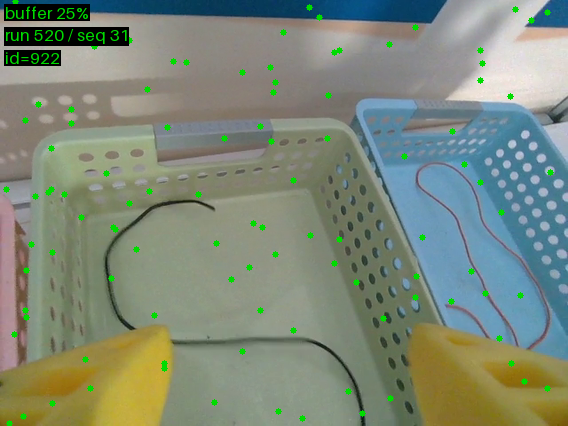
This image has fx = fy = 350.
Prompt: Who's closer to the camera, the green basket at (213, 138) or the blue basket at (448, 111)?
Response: the green basket

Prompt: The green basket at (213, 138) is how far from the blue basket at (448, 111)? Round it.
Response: 9 in

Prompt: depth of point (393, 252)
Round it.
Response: 9 in

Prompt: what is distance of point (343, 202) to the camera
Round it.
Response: 11 in

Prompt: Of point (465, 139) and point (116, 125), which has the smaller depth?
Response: point (116, 125)

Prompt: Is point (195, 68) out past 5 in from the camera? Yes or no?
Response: yes

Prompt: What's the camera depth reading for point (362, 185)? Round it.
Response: 10 in

